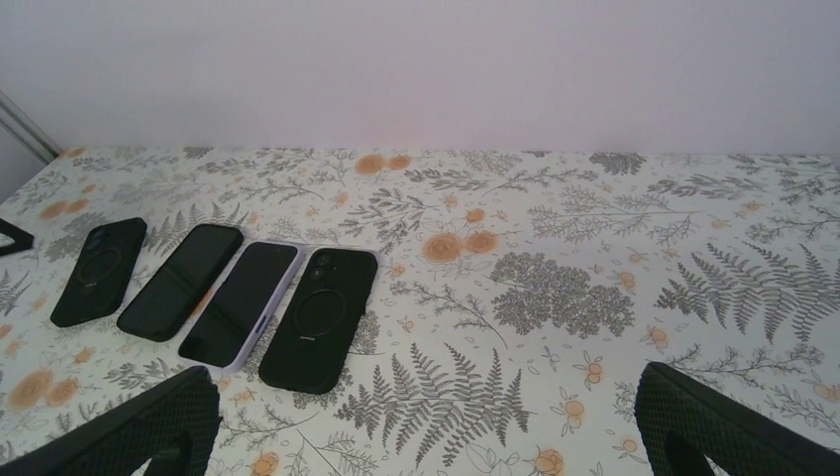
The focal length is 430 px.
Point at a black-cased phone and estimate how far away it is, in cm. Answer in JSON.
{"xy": [301, 364], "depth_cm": 37.9}
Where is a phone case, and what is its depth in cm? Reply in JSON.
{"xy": [158, 332], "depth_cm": 43.0}
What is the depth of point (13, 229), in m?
0.40
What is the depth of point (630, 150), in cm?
48.4
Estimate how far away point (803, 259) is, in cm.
36.4
